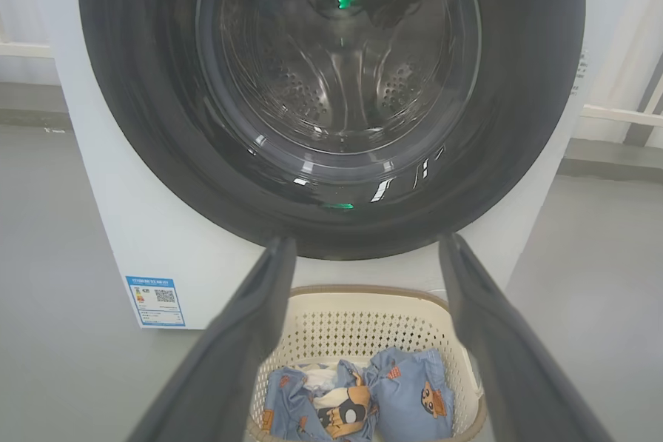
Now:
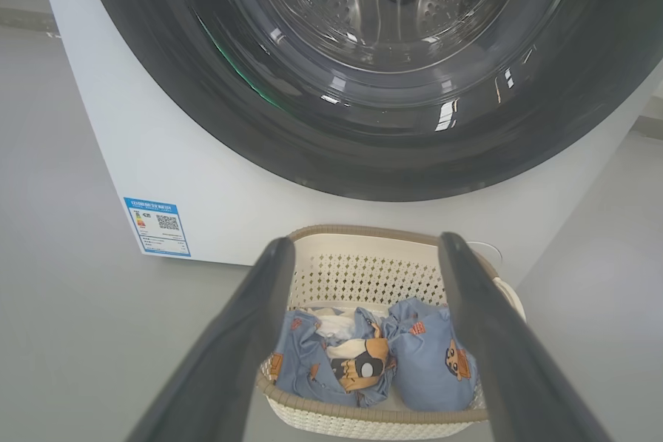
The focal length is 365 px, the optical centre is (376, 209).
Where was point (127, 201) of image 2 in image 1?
[128, 279]
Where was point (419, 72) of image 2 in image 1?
[379, 150]
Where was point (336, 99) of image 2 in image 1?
[306, 181]
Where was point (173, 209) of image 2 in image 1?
[170, 283]
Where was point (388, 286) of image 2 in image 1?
[368, 338]
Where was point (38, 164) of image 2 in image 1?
[40, 251]
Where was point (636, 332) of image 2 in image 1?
[605, 362]
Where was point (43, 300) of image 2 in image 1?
[47, 378]
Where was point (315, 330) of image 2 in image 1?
[302, 385]
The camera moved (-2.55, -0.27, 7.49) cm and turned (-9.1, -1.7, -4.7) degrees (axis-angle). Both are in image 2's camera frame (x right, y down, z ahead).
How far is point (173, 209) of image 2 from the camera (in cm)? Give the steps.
Match in image 1: (170, 283)
Lens distortion: small
Corrected for the turn = (170, 283) rotated by (9.1, 1.7, 4.7) degrees = (184, 207)
Parallax in x = 184 - 173 = 11 px
Pixels from centre = 184 - 376 = -192 px
Depth = (focal length * move right - pixels from centre * move ahead) / parallax = (365 * (-2.55) - (-192) * 7.49) / 11 = (-930.75 - (-1438.08)) / 11 = 507.33 / 11 = 46.1 cm
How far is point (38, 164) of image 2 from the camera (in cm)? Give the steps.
Match in image 1: (40, 251)
Lens distortion: too large to triangulate
Estimated depth: about 67.3 cm
